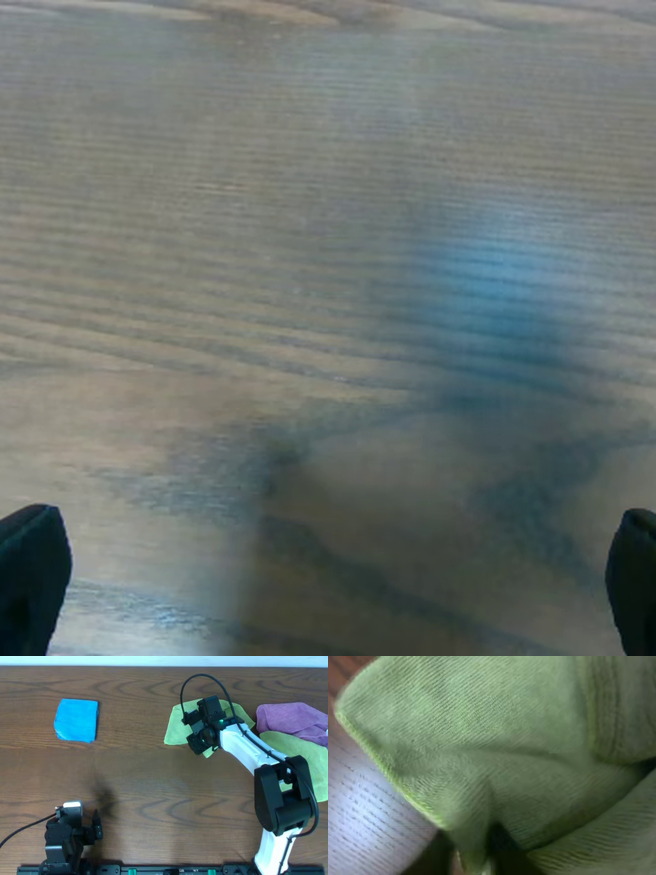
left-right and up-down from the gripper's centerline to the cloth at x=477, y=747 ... 0.5 centimetres to the right, 3.4 centimetres up
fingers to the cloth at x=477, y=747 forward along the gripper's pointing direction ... 3.3 centimetres
